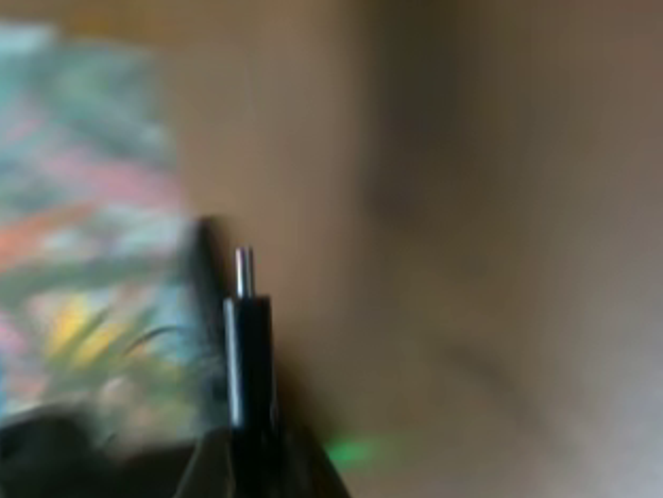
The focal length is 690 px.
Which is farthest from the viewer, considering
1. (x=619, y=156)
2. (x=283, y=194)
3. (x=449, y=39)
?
(x=283, y=194)

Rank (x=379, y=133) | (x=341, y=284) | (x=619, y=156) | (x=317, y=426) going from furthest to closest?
(x=317, y=426) > (x=341, y=284) > (x=379, y=133) > (x=619, y=156)

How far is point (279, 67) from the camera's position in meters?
0.427

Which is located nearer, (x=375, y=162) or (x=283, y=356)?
(x=375, y=162)

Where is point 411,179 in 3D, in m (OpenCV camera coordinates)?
(0.034, -0.030, 0.306)

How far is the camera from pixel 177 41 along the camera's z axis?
2.069ft

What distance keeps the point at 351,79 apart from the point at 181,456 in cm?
22.8

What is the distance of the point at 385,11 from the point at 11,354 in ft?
3.630

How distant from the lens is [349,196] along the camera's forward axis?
35.4 cm

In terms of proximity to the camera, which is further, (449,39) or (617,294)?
(449,39)

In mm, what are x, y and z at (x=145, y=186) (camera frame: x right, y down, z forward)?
(-275, -93, 991)

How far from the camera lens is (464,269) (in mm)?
278

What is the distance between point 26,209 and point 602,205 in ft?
2.963

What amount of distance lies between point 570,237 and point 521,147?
37 millimetres

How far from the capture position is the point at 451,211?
0.283 meters

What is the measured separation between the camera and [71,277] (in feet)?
3.584

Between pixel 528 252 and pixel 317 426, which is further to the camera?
pixel 317 426

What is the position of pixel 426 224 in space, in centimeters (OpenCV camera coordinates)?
(3.9, -1.1, 29.8)

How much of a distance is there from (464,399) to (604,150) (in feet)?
0.368

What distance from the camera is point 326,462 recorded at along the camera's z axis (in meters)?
0.081

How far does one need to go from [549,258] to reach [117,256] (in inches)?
37.39

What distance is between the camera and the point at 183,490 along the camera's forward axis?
74 mm

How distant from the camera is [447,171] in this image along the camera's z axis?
285 mm
